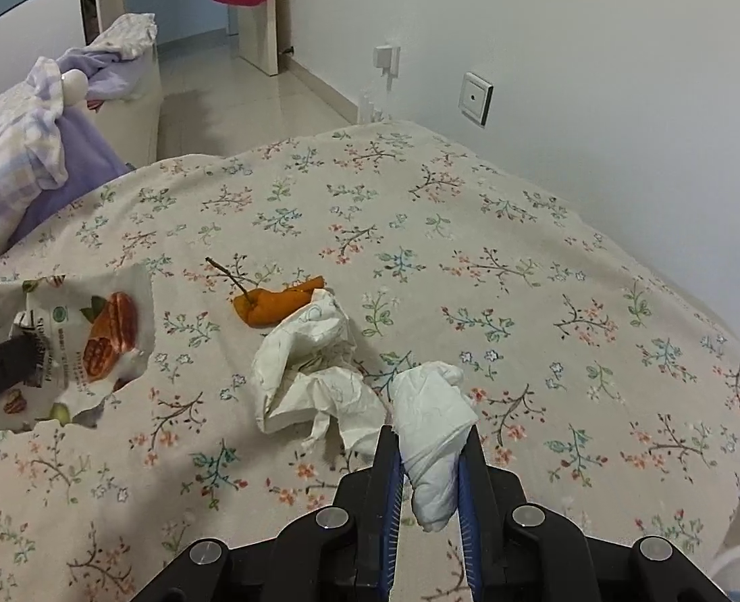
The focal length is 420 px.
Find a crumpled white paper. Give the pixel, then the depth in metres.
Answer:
(307, 369), 0.231 metres

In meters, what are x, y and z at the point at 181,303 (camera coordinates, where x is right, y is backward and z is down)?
(-0.150, -0.308, -0.001)

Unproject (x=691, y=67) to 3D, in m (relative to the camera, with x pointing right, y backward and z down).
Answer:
(0.360, -0.322, -0.290)

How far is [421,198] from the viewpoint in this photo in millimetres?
398

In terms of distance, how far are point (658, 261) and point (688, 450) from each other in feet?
1.139

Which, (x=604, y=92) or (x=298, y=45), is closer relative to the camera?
(x=604, y=92)

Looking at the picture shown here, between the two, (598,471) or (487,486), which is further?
(598,471)

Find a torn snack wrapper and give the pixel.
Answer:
(81,342)

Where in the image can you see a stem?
[228, 273]

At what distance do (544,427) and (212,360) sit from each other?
0.730 feet

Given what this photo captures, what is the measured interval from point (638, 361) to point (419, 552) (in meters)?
0.211

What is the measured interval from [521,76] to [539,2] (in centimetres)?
14.0

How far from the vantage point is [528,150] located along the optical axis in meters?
0.645

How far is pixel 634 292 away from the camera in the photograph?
0.299m

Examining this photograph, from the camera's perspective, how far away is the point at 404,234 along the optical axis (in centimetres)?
36.3

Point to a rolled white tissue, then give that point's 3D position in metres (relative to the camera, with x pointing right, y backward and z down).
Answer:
(432, 432), at (0.017, -0.108, 0.036)

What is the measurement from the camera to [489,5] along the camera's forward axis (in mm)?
598

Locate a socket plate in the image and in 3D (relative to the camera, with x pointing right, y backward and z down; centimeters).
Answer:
(474, 98), at (18.8, -72.1, -39.5)

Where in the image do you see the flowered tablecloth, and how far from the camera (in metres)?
[560,289], 0.313 metres

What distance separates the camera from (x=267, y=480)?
0.212 m

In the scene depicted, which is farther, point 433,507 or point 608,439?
point 608,439

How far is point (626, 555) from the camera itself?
0.187 feet

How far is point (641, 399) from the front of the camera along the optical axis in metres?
0.239
